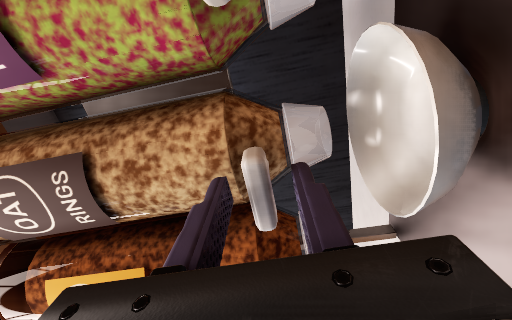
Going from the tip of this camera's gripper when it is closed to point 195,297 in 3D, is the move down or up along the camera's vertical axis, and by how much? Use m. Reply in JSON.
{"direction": "down", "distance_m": 0.019}

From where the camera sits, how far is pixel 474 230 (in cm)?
19.5

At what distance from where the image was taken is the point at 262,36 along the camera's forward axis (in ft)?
5.109

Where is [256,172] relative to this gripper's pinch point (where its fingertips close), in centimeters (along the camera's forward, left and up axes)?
(-2.5, 0.3, 0.8)

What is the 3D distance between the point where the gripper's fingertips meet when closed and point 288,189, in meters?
1.907

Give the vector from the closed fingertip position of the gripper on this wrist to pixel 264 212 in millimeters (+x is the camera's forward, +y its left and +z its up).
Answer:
(-15, -2, -16)

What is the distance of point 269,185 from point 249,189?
0.039 ft

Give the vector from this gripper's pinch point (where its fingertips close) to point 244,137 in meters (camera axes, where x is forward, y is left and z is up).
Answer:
(0.027, 0.012, 0.032)

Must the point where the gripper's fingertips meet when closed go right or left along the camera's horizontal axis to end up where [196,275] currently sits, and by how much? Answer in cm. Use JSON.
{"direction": "left", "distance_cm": 2.0}

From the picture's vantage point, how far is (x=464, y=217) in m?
0.204

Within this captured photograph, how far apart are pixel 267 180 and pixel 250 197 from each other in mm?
14

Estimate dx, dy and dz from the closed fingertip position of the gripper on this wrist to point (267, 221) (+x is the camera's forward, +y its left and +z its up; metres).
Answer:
(-0.012, -0.004, -0.022)

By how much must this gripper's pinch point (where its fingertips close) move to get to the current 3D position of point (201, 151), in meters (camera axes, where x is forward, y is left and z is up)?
(0.022, 0.044, 0.021)

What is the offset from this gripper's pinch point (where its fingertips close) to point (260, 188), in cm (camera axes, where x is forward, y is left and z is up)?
(-2.1, 0.1, -0.1)

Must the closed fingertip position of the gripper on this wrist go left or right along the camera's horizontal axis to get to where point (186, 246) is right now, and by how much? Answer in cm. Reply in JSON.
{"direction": "left", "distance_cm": 3.2}

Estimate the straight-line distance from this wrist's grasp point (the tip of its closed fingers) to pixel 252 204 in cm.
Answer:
2.0

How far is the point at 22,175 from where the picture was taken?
185mm

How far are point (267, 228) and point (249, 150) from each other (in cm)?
4.9

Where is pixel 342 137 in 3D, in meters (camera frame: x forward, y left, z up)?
(1.818, -0.676, 0.176)

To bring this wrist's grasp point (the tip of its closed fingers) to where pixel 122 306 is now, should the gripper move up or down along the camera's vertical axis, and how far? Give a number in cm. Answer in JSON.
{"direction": "down", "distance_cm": 2.2}
